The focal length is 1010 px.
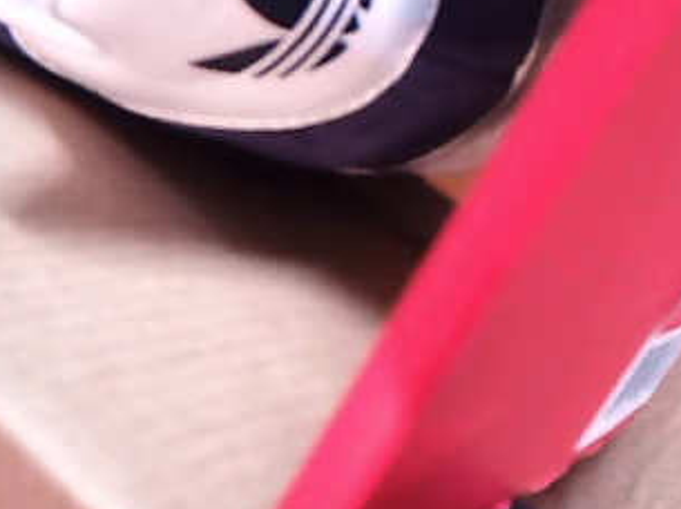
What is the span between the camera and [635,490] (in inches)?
7.19

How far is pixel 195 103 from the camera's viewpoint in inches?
4.91

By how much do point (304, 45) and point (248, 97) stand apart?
1.0 cm

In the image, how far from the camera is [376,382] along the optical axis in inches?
3.09

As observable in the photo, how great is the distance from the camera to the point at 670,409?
179 millimetres

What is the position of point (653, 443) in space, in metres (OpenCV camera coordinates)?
(0.058, 0.035, 0.181)

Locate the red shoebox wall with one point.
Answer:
(617, 197)

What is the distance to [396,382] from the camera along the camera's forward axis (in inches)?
3.07

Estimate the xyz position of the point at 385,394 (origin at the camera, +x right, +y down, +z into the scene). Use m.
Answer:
(0.003, 0.011, 0.078)

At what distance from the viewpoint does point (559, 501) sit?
191 millimetres

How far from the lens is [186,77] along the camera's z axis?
12.2cm

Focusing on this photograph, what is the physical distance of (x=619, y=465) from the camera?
18.4 cm
